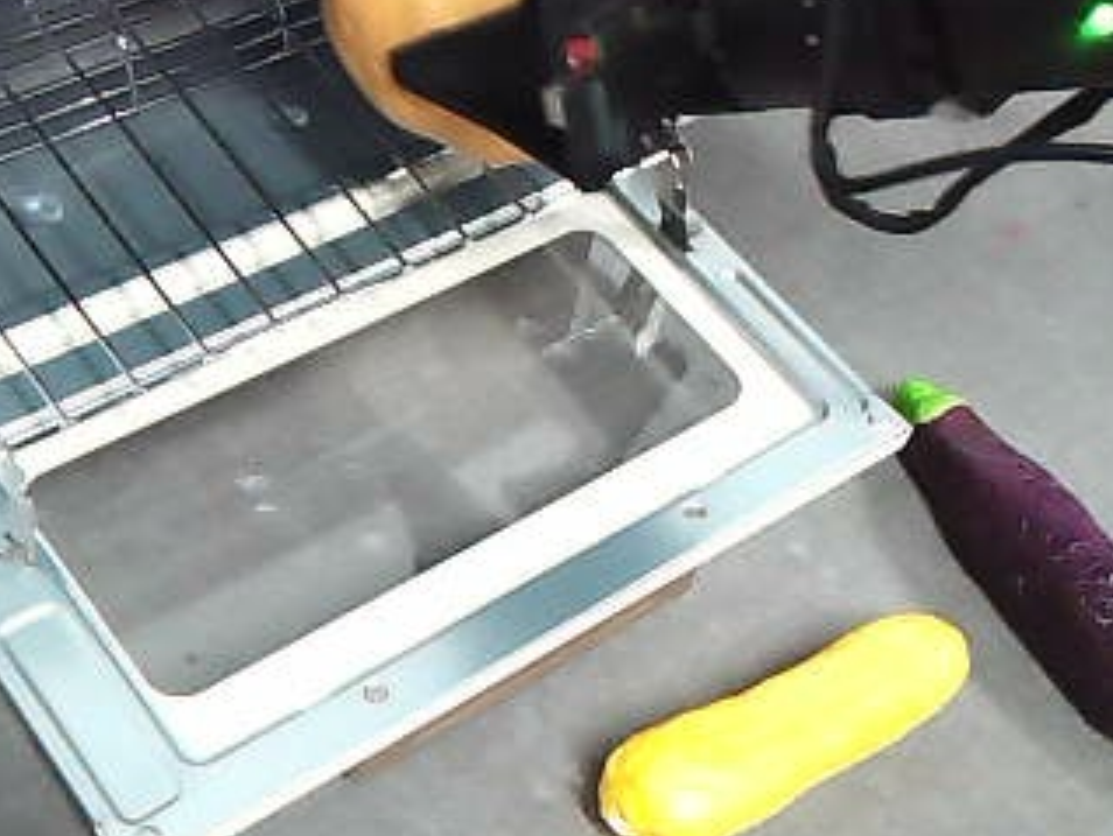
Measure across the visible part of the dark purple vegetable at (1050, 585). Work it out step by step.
Real span: about 4.0 cm
Endpoints: (1012, 624), (1104, 533)
Span in the image = sqrt((1104 - 1012)^2 + (624 - 533)^2) = 129 px
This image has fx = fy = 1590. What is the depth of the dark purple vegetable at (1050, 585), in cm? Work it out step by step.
Distance from the camera = focal length * real span / span in the image = 1590 * 4.0 / 129 = 49.3 cm
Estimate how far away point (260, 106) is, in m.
0.588
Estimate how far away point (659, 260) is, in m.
0.545
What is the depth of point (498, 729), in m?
0.490
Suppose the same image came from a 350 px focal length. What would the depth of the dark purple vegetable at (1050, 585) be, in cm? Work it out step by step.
Distance from the camera = focal length * real span / span in the image = 350 * 4.0 / 129 = 10.9 cm
